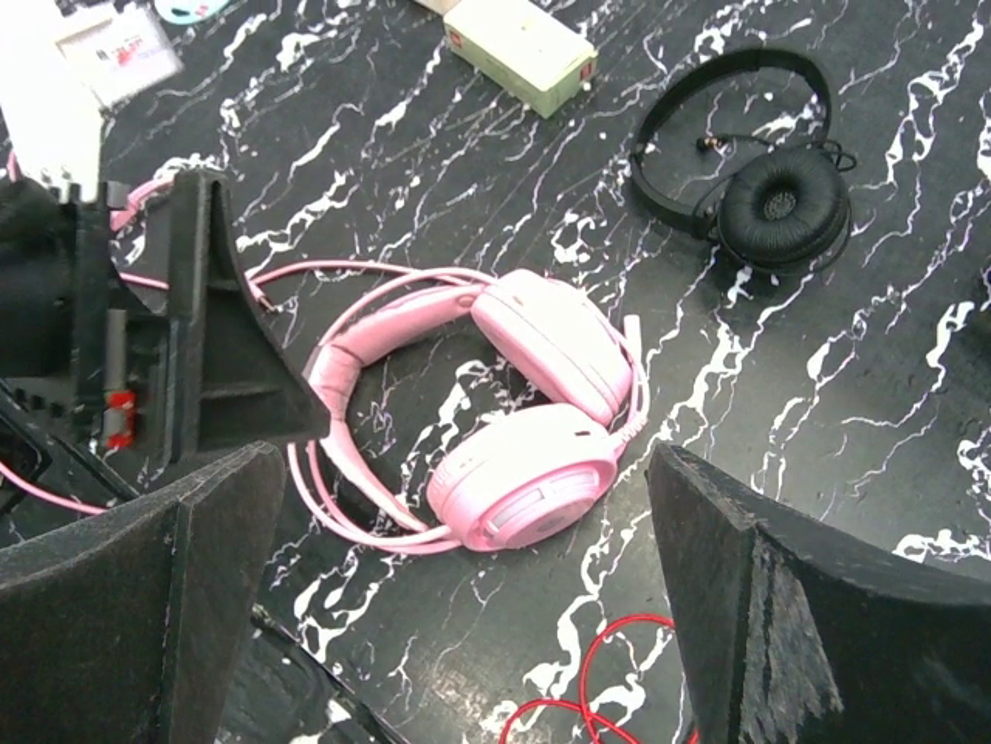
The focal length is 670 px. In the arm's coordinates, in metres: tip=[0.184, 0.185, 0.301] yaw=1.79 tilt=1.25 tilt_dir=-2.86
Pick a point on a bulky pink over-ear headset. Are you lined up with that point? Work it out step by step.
Bulky pink over-ear headset: at (530, 471)
Going straight down, the gripper lands at: (557, 572)
Error right in the picture ≈ -0.005 m
Error up in the picture ≈ 0.041 m
Picture right, in the arm's axes = (cos(yaw), sin(yaw)) = (cos(1.79), sin(1.79)) = (-0.217, 0.976)
Picture up, in the arm's axes = (-sin(yaw), cos(yaw)) = (-0.976, -0.217)
Move = error right * picture right + error up * picture up = -0.005 * (-0.217, 0.976) + 0.041 * (-0.976, -0.217) = (-0.039, -0.014) m
Goal = tip + move = (0.184, 0.185) + (-0.039, -0.014) = (0.145, 0.171) m
Distance to move = sqrt((-0.039)^2 + (-0.014)^2) = 0.041 m
Lined up (within 0.02 m)? 0.041 >= 0.02, so no
